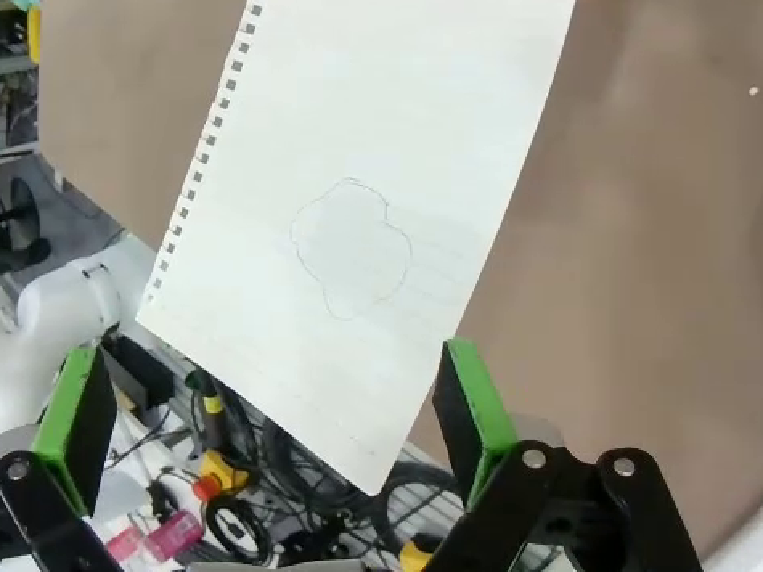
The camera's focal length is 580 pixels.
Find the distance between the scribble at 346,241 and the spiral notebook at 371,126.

4.4 cm or so.

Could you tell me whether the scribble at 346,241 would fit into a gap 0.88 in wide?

nope

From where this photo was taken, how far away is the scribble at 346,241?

Looks like 21.2 cm.

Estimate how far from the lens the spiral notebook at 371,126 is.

21.4 cm.

